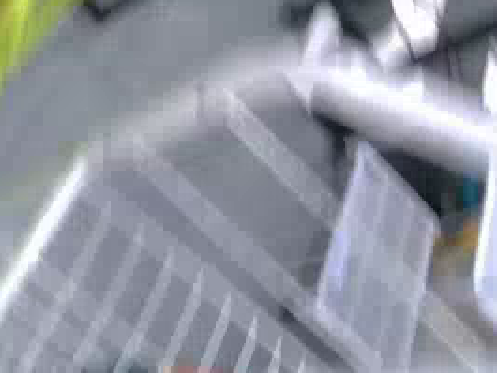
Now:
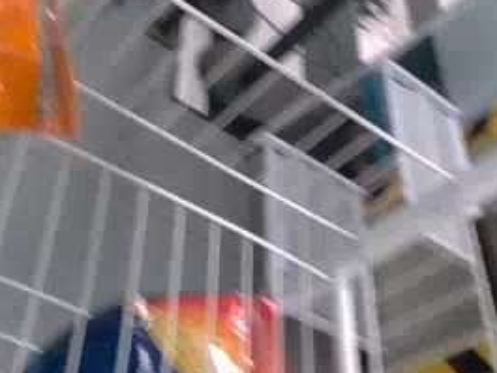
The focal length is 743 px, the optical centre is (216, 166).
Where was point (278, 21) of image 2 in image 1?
[412, 34]
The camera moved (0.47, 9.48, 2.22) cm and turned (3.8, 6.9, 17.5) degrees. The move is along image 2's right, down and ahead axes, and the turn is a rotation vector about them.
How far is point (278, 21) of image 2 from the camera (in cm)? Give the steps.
In image 1: (412, 34)
Lens distortion: small
With the camera's turn undone = (412, 34) rotated by (-3.8, -6.9, -17.5) degrees = (279, 48)
Shift in y = 48 - 21 = 27 px
Pixels from centre = 48 - 166 = -118 px
Depth = (focal length · move down - pixels from centre · move ahead) / shift = (743 · 9.48 - (-118) · 2.22) / 27 = (7043.64 - (-261.96)) / 27 = 7305.6 / 27 = 270.6 cm
